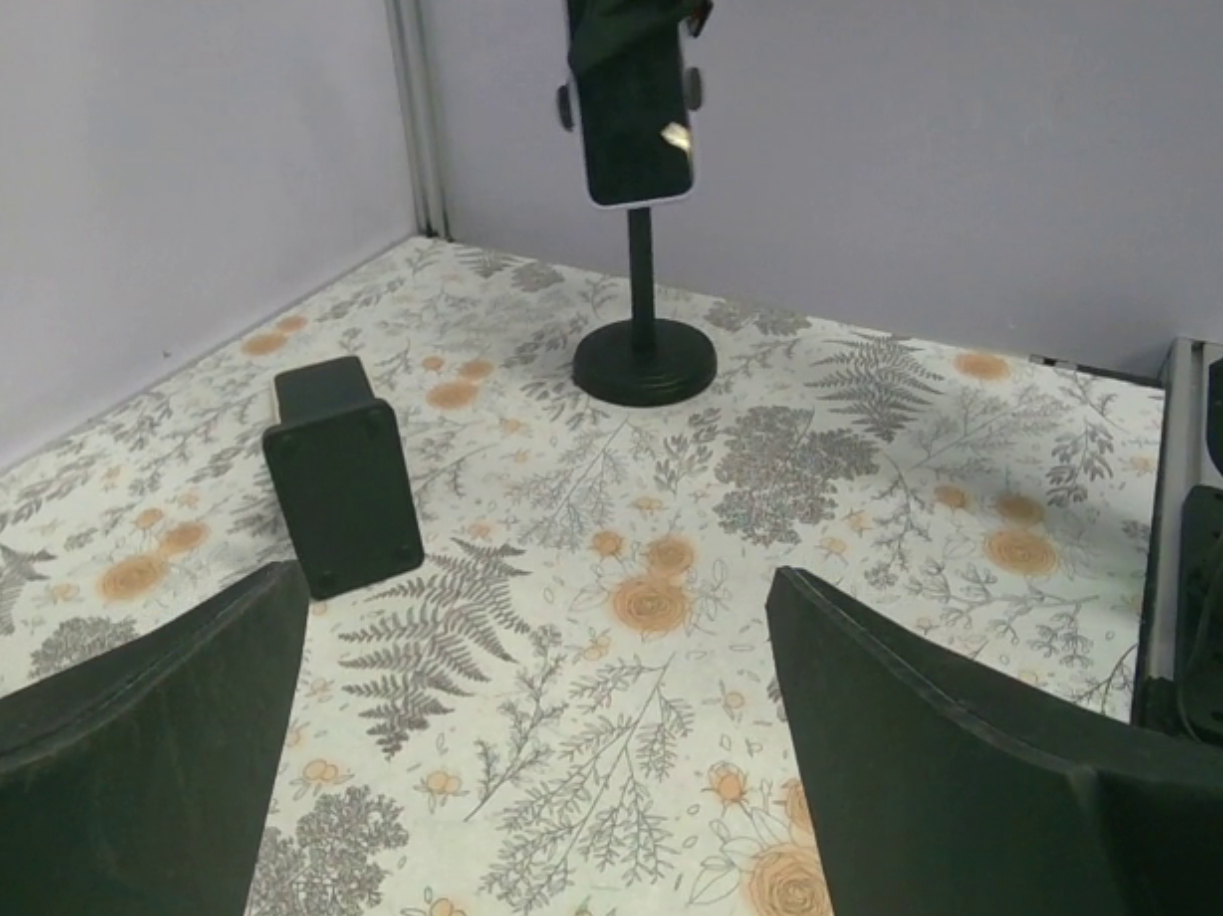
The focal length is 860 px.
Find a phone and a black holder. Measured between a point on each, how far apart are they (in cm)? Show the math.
Phone: pixel (628, 92), depth ≈ 52.8 cm
Black holder: pixel (335, 445), depth ≈ 45.0 cm
Offset across the image ≈ 27.3 cm
Depth offset = 52.8 − 45.0 = 7.8 cm
Distance = √(offset across the image² + depth offset²) = √(27.3² + 7.8²) = 28.4 cm
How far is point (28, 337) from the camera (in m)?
0.632
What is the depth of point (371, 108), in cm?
87.6
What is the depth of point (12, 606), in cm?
50.6
